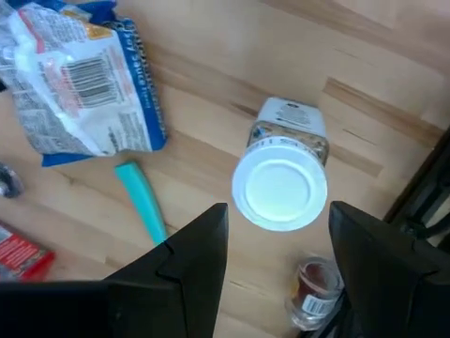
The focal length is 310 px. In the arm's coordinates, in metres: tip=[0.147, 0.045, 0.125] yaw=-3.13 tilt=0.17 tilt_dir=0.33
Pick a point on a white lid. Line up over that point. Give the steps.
White lid: at (279, 193)
Going straight down, the gripper lands at: (291, 181)
Error right in the image ≈ -0.005 m
Error up in the image ≈ -0.007 m
Image right, in the arm's axes = (cos(yaw), sin(yaw)) = (cos(-3.13), sin(-3.13)) = (-1.000, -0.012)
Image up, in the arm's axes = (-sin(yaw), cos(yaw)) = (0.012, -1.000)
Move = error right × image right + error up × image up = -0.005 × (-1.000, -0.012) + (-0.007) × (0.012, -1.000) = (0.005, 0.007) m
Goal = tip + move = (0.147, 0.045) + (0.005, 0.007) = (0.152, 0.052) m
Distance to move = √(0.005² + 0.007²) = 0.009 m
Lined up before moving (within 0.02 m)? 0.009 < 0.02, so yes
